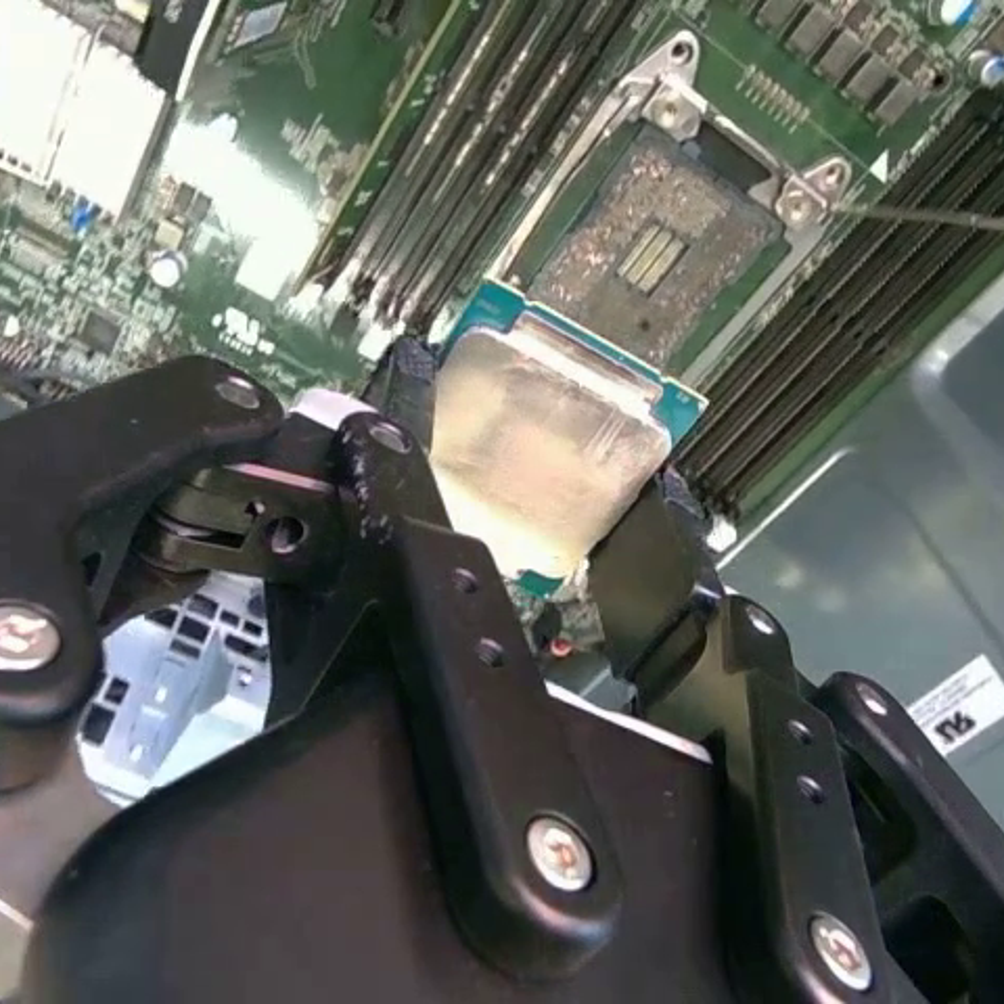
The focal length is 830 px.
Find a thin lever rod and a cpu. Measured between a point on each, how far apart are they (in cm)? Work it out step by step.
Thin lever rod: at (950, 216), depth: about 23.5 cm
Cpu: at (542, 450), depth: about 14.4 cm
Difference in the image plane: about 14.4 cm
Depth difference = 23.5 - 14.4 = 9.1 cm
Straight-line distance = sqrt(difference in the image plane^2 + depth difference^2) = sqrt(14.4^2 + 9.1^2) = 17.0 cm
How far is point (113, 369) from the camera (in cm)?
27.0
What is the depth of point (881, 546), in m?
0.24
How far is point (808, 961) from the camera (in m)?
0.06
